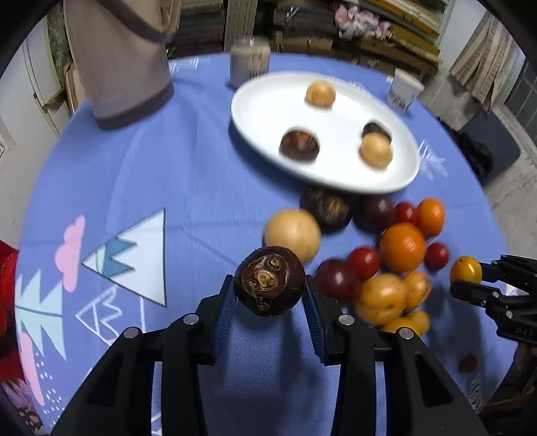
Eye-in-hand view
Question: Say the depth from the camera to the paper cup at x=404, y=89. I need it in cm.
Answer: The paper cup at x=404, y=89 sits about 28.7 centimetres away.

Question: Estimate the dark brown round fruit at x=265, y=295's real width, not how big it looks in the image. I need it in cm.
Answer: I'd say 4.1 centimetres.

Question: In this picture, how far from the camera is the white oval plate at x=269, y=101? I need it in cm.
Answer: The depth is 26.2 centimetres.

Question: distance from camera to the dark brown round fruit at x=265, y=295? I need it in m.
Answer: Looks like 0.105 metres.

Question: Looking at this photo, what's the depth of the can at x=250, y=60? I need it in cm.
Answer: I'd estimate 23.7 centimetres.

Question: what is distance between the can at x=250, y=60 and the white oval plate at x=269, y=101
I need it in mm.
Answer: I'd say 78 millimetres.

